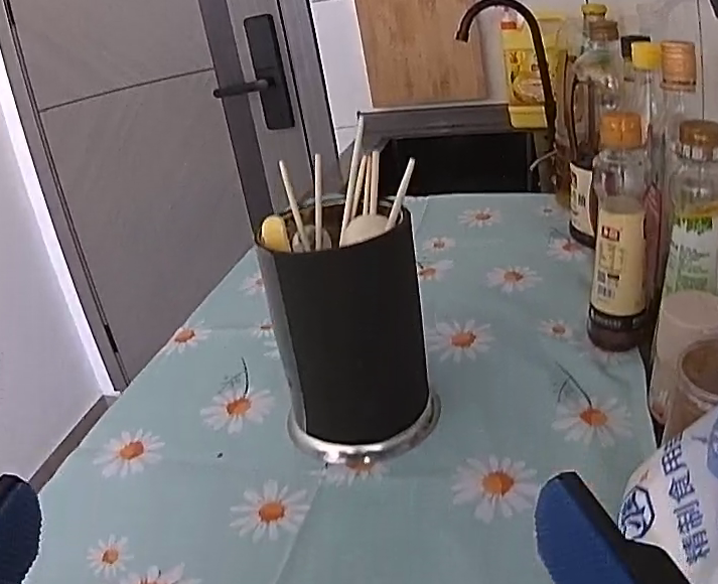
The spot at pixel (x=80, y=385) is at a depth of 1.93 meters.
Along the camera's viewing axis, the spot at pixel (x=682, y=509) is 0.29 meters out.
The distance of the spot at pixel (x=439, y=126) from the spot at pixel (x=188, y=162) is about 0.68 meters.
Between the spot at pixel (x=268, y=156) and the spot at pixel (x=167, y=531), the distance is 1.22 meters.
For the spot at pixel (x=268, y=156) versus the spot at pixel (x=167, y=531), the deeper object is the spot at pixel (x=268, y=156).
